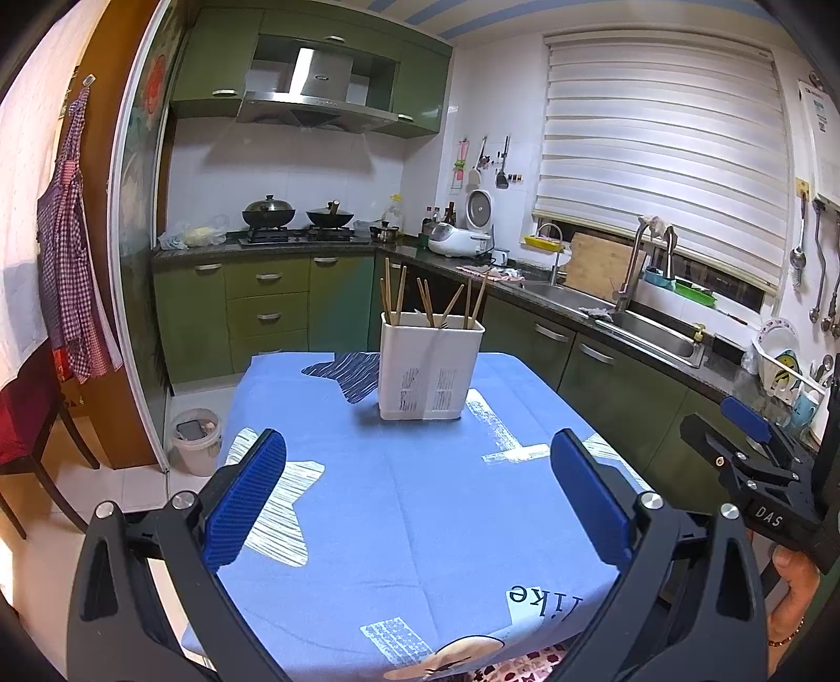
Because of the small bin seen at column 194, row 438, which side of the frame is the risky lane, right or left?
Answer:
left
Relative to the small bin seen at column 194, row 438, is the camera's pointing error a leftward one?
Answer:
no
